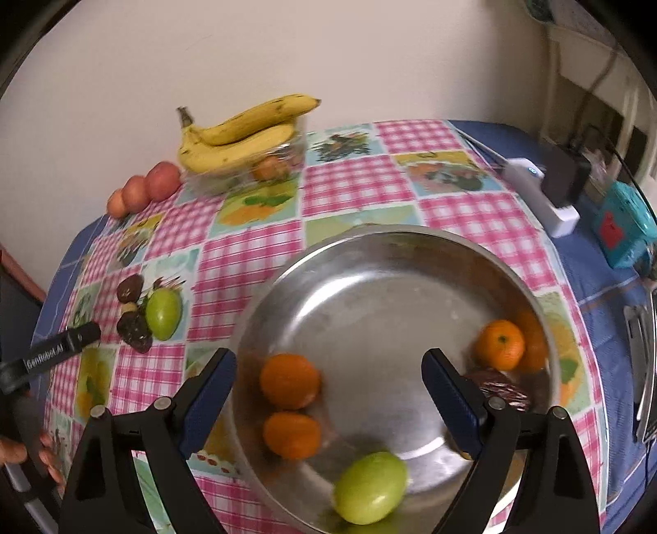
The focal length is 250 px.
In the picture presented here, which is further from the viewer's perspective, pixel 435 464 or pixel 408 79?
pixel 408 79

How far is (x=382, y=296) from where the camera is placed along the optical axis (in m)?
0.202

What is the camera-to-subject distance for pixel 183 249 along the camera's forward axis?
283 mm

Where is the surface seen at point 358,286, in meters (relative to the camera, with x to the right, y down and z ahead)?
(0.026, 0.004, 0.209)

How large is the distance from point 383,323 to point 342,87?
15.34 inches

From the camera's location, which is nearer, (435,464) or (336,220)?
(435,464)

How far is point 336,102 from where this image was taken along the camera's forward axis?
35.6cm

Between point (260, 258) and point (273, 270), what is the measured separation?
2.2 centimetres

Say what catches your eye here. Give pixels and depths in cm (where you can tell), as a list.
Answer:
- dark avocado (503, 388): 11.8 cm
- green fruit (369, 486): 10.3 cm
- white power strip (538, 195)
- teal box (624, 226)
- steel bowl (393, 234): 19.6 cm
- stand (640, 349)

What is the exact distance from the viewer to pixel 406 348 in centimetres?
17.7

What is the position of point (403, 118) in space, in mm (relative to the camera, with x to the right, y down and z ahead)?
(139, -299, 375)

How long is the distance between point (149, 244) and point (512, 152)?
60.2 centimetres

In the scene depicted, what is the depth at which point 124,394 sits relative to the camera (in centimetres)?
19.2

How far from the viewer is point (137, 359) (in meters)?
0.215

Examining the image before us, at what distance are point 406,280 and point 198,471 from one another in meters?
0.241

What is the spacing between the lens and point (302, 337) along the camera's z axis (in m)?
0.196

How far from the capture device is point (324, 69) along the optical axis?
306 mm

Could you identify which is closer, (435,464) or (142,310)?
(435,464)
